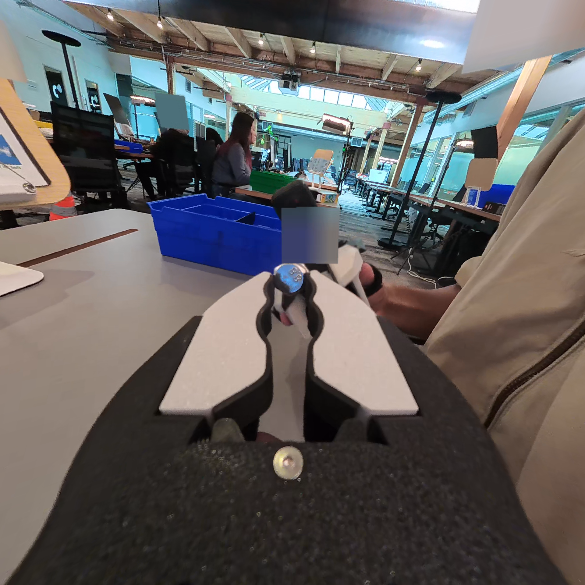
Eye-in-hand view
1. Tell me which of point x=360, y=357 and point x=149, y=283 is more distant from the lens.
point x=149, y=283
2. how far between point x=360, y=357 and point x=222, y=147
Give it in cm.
about 235.5 centimetres
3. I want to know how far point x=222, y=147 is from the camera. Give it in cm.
about 201.0 centimetres
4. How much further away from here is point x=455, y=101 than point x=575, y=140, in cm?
about 268.1 centimetres
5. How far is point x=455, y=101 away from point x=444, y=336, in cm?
about 393.5 centimetres
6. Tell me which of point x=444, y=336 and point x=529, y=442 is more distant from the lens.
point x=444, y=336
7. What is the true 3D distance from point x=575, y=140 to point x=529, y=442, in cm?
about 28.8 centimetres
